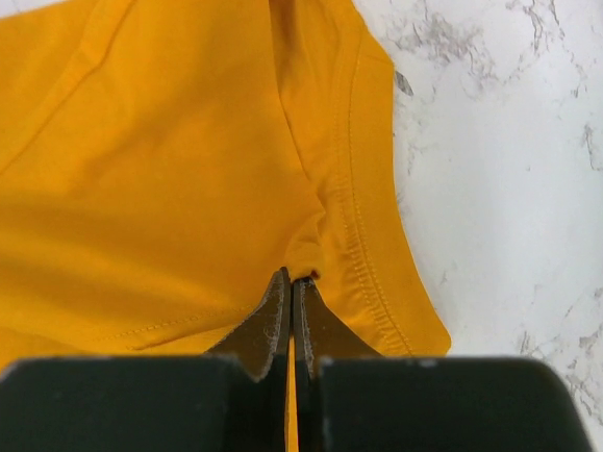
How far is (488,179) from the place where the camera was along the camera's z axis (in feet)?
0.635

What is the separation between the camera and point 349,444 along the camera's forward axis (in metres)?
0.030

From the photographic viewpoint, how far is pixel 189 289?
0.187 meters

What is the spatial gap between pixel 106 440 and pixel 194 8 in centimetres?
19.3

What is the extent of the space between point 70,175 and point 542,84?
0.749 ft

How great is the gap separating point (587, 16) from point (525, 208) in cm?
9.7

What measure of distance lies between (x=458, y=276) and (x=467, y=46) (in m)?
0.110

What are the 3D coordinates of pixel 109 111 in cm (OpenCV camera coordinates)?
(-9.0, -5.4, 18.9)

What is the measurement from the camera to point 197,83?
186 mm

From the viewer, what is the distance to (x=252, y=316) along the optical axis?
0.102 metres

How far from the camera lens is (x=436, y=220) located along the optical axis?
0.635 feet

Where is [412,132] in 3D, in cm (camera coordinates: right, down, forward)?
(5.3, -4.4, 19.4)

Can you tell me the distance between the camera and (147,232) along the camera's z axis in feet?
0.617

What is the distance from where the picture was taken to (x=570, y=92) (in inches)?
7.62

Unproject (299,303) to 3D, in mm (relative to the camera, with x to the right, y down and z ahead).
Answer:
(-1, 21, 111)

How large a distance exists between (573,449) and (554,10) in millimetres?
227

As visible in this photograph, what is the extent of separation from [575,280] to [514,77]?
0.101 meters

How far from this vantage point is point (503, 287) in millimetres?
194
